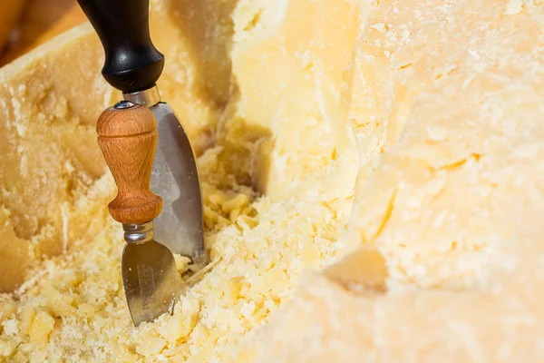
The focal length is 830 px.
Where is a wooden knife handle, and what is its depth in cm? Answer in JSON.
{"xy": [130, 160], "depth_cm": 47.0}
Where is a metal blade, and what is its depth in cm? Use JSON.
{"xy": [177, 188], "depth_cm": 55.4}
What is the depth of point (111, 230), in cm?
59.0
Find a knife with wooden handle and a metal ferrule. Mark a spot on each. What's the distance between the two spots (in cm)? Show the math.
Knife with wooden handle: pixel (138, 210), depth ≈ 47.7 cm
Metal ferrule: pixel (144, 97), depth ≈ 52.5 cm
Gap in the image plane ≈ 6.9 cm
Depth gap = 52.5 - 47.7 = 4.8 cm
Distance = sqrt(gap in the image plane^2 + depth gap^2) = sqrt(6.9^2 + 4.8^2) = 8.4 cm
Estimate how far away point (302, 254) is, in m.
0.479
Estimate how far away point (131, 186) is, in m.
0.481
